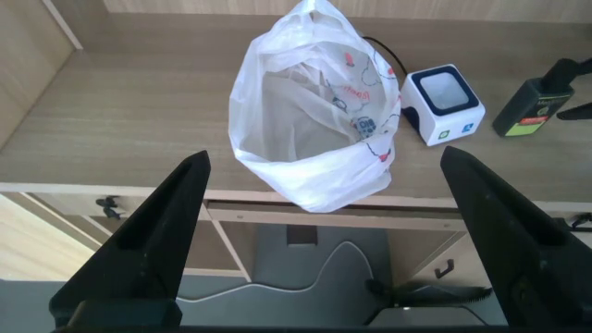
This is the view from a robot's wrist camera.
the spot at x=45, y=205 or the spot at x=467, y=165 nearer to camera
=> The spot at x=467, y=165, it seems.
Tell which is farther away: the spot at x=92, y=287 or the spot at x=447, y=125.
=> It would be the spot at x=447, y=125.
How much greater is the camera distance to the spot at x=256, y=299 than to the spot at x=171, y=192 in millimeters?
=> About 951 mm.
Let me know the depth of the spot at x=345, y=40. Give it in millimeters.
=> The depth is 520 mm.
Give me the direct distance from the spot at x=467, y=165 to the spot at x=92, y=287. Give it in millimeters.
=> Somewhere around 119 mm.
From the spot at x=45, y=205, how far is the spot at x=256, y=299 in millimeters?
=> It's about 685 mm.
